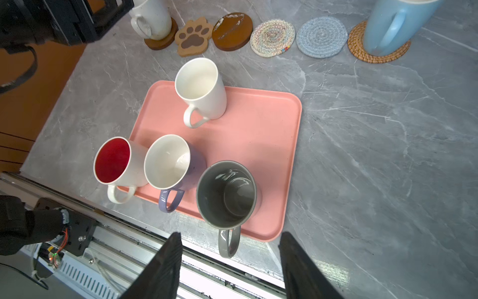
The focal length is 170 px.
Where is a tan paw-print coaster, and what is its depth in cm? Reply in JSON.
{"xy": [191, 37], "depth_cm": 46.8}
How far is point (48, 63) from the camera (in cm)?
51.8
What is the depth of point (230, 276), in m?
0.291
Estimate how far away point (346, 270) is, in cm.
25.4
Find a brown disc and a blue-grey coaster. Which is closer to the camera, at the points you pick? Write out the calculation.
Brown disc: pixel (233, 28), depth ~ 43.5 cm
Blue-grey coaster: pixel (322, 35), depth ~ 37.3 cm
Compare the depths: 37.3 < 43.5
Answer: blue-grey coaster
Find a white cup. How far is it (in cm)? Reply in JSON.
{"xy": [151, 24], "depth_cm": 43.7}
